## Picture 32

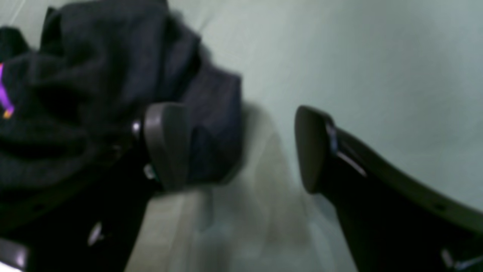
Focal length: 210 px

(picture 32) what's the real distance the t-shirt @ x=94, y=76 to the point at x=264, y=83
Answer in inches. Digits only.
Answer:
4.6
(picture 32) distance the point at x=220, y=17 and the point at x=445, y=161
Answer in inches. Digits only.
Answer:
7.7
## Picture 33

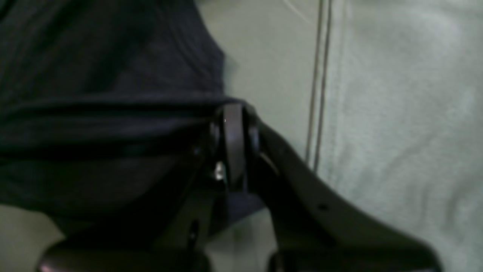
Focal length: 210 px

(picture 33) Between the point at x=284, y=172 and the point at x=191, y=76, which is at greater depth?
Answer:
point at x=191, y=76
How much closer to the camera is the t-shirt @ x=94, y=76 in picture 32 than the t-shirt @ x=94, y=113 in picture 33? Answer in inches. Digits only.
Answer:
1.0
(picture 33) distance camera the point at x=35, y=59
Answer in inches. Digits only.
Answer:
6.6
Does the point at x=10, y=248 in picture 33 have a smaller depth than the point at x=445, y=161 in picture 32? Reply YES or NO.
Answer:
NO.
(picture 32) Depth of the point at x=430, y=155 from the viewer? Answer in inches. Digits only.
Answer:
4.9
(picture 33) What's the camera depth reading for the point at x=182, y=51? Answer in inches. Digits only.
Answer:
6.2
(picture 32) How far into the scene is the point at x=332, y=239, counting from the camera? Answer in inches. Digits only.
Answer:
4.8
